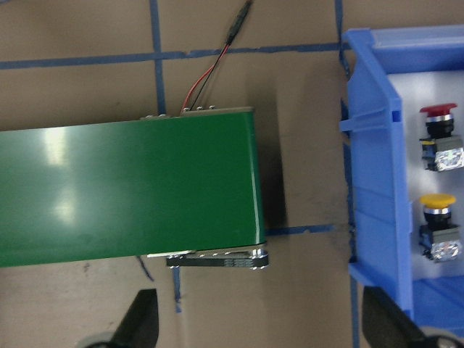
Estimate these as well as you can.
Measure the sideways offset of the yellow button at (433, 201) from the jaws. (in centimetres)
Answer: 22.3 centimetres right, roughly.
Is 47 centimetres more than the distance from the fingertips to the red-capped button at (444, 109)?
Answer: Yes
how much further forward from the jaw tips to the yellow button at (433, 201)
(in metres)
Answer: I'd say 0.237 metres.
